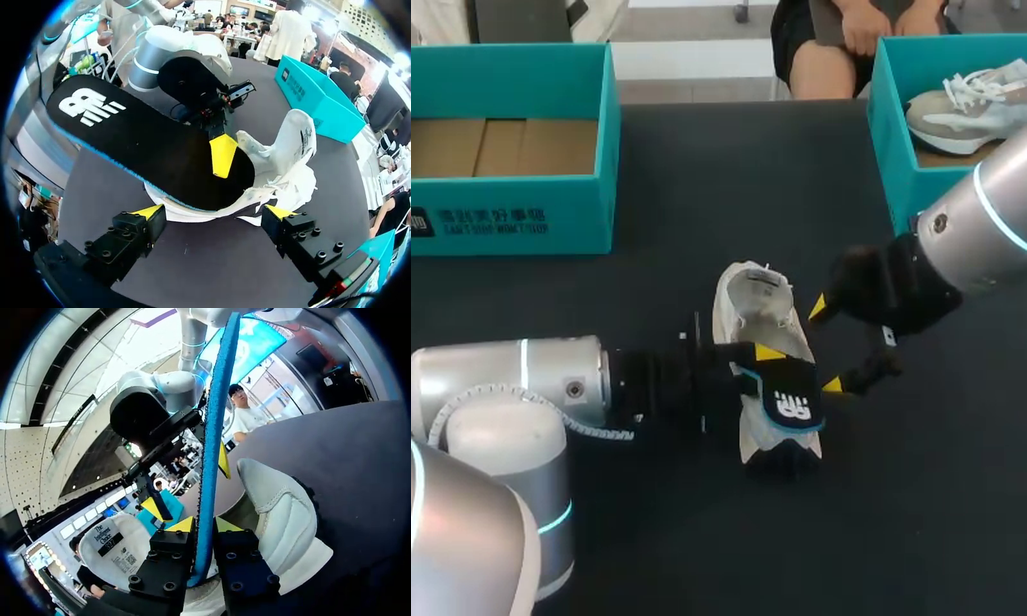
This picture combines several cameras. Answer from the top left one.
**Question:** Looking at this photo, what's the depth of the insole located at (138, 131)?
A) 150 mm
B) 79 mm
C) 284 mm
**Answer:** B

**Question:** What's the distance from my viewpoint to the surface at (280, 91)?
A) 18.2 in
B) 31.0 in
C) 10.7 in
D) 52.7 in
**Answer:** A

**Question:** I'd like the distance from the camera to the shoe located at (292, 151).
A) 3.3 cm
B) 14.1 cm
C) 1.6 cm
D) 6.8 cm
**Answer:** B

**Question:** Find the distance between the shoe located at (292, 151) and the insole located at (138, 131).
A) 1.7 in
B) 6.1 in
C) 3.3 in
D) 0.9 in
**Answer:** B

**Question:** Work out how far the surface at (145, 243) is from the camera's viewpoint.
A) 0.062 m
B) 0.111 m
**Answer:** A

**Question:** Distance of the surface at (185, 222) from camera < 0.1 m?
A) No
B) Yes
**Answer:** A

